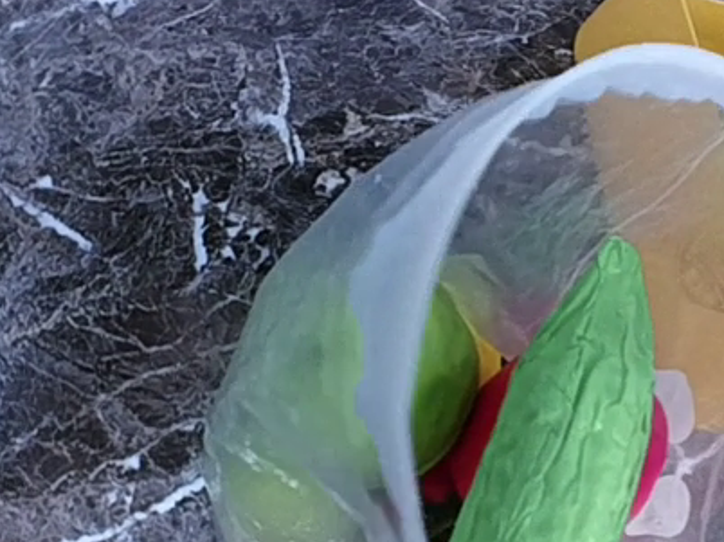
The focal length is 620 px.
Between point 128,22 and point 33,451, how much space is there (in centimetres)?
21.9

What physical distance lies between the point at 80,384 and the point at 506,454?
8.17 inches

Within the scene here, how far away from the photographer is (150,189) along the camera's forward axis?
28.9cm

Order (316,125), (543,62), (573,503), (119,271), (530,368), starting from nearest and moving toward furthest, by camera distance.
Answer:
(573,503)
(530,368)
(119,271)
(316,125)
(543,62)

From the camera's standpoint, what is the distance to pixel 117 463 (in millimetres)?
262

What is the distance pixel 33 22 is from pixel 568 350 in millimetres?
307

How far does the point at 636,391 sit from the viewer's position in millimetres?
138

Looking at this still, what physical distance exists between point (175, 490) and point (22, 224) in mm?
146

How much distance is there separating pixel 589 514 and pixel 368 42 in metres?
0.286

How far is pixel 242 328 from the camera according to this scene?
0.289 meters

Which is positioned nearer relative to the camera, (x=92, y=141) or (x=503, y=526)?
(x=503, y=526)

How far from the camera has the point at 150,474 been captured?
0.265 m

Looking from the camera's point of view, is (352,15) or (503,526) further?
(352,15)

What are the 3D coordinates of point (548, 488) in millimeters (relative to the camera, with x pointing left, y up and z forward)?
(-41, -48, 128)

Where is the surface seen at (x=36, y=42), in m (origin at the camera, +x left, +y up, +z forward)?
(0.172, 0.122, 0.282)

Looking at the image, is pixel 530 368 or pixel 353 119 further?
pixel 353 119

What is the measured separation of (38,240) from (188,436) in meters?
0.118

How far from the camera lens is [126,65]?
295 mm

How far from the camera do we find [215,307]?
0.946ft

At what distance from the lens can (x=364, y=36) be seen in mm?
338

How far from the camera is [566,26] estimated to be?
387 mm

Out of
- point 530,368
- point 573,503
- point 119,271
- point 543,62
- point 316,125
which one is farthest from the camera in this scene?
point 543,62

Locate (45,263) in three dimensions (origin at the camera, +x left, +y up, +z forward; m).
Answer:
(0.150, 0.006, 0.268)
